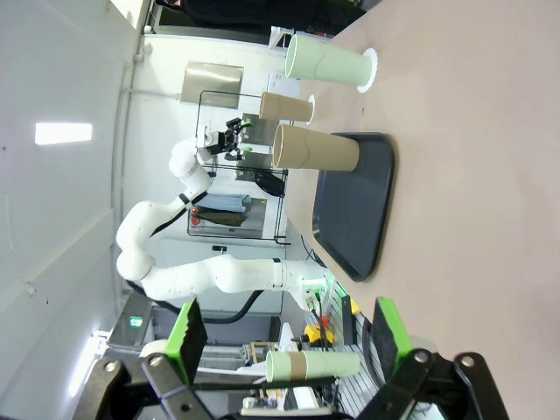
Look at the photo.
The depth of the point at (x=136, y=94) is 380.4 cm.
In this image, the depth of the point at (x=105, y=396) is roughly 7.4 cm.
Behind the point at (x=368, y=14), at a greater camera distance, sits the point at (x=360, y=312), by 27.3 cm.
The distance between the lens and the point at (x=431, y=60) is 37.4 cm.
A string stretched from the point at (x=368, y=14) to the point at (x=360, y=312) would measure 75.2 cm.
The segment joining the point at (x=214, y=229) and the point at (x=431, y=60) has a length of 416.4 cm.
